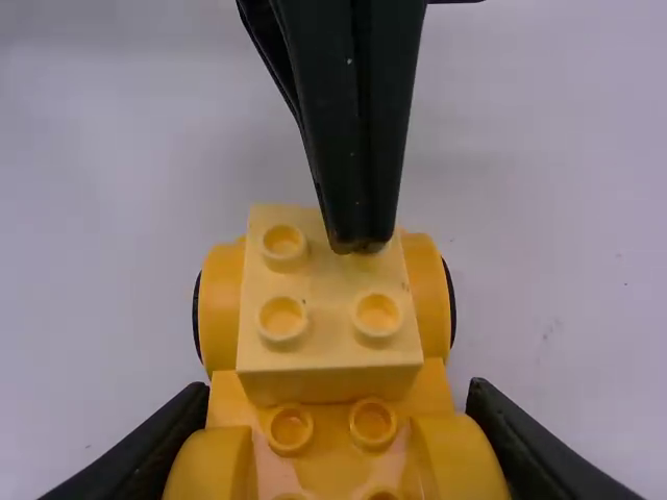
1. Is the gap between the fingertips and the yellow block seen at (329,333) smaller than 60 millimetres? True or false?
true
